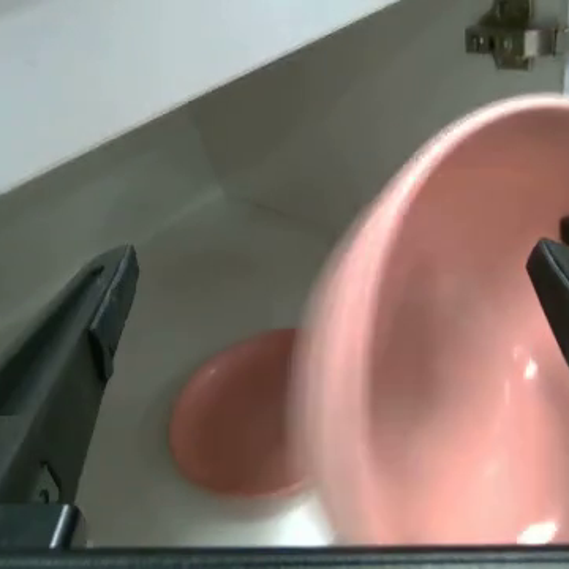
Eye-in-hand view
[INFO] estimated depth of the pink plate at pixel (233,457): 40.8 centimetres.
[INFO] object width the pink plate at pixel (233,457): 9.6 centimetres.
